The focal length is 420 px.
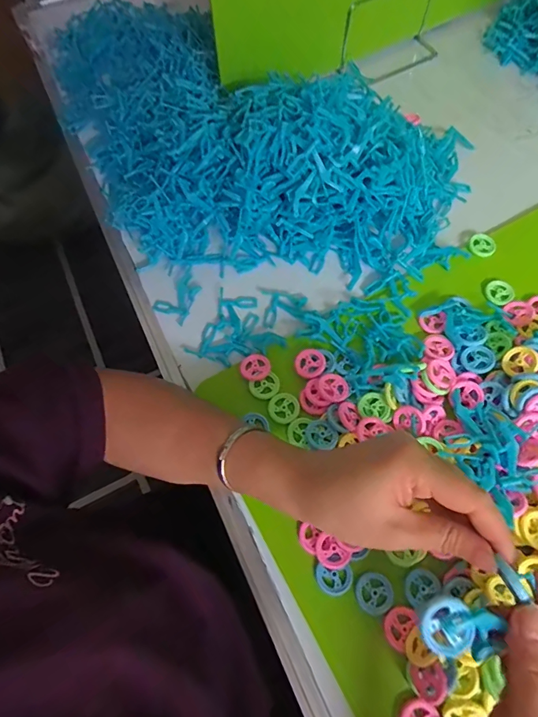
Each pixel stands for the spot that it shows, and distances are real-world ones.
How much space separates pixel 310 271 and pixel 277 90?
18.2 cm

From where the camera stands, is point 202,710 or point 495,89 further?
point 495,89

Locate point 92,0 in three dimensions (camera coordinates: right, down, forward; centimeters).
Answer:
(-26.6, -53.8, 63.6)

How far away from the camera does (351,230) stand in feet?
1.521

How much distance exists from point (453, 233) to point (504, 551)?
0.355m

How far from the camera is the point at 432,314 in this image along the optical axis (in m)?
0.434

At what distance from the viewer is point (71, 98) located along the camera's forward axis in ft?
1.847

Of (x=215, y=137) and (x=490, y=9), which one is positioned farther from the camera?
(x=490, y=9)

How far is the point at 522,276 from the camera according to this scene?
1.527ft

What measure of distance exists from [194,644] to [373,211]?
447 mm

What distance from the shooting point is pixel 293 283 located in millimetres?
462

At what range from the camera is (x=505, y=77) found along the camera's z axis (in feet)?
1.915

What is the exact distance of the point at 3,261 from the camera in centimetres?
106.7

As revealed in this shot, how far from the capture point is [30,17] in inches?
25.64

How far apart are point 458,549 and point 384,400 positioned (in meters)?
0.166

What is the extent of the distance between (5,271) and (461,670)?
1.209 m

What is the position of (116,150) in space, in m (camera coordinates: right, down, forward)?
(-0.177, -0.241, 0.491)

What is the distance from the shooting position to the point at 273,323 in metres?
0.448

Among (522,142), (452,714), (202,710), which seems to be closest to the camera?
(452,714)

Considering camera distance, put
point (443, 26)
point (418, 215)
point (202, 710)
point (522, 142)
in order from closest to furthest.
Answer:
point (202, 710) → point (418, 215) → point (522, 142) → point (443, 26)

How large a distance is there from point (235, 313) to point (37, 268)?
869 millimetres

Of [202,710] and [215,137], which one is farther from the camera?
[215,137]

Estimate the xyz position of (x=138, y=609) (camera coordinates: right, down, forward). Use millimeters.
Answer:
(-94, 181, 304)
